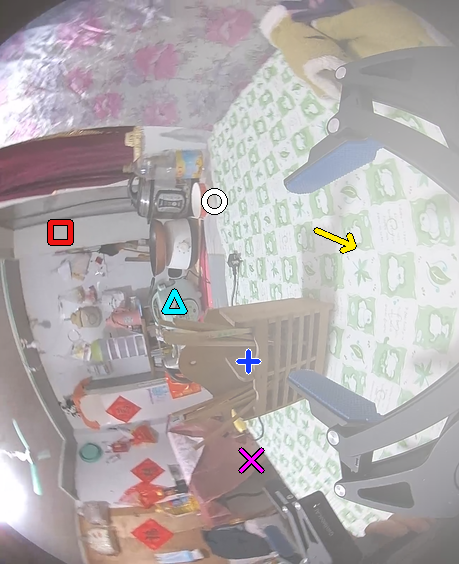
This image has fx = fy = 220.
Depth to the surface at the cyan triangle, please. 886 mm
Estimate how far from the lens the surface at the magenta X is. 1283 mm
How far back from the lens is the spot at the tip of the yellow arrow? 215 mm
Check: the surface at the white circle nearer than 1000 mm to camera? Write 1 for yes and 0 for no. 1
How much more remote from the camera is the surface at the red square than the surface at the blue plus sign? 1450 mm
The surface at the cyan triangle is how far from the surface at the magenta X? 1456 mm
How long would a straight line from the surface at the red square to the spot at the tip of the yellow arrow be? 2430 mm
